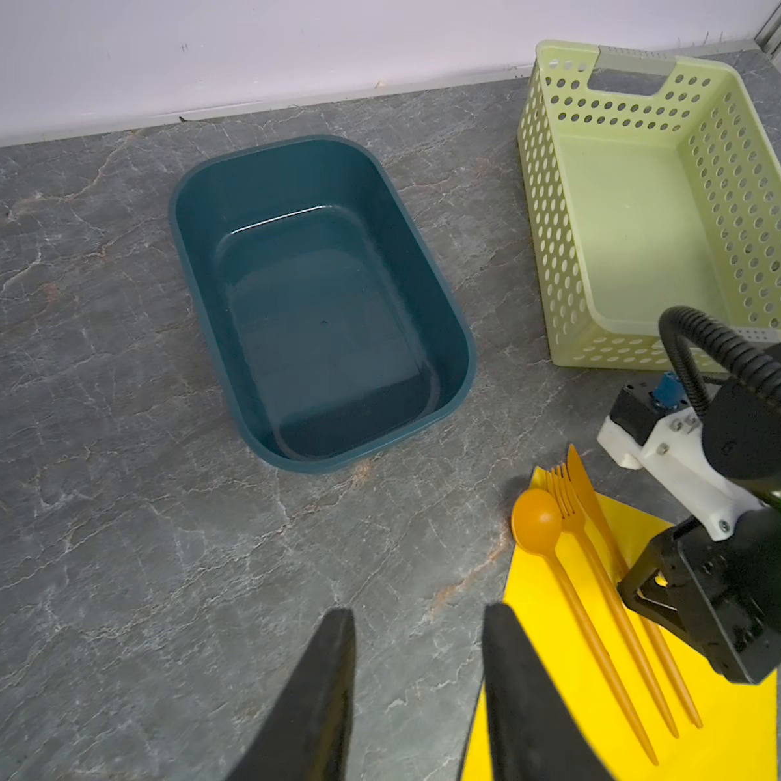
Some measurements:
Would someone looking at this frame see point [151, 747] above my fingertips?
No.
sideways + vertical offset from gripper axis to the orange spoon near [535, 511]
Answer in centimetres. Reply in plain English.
Move the gripper 9.2 centimetres right and 12.9 centimetres down.
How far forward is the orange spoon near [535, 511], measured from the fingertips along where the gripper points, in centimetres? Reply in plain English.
About 18.1 centimetres.
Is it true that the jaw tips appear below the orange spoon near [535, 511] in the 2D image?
Yes.
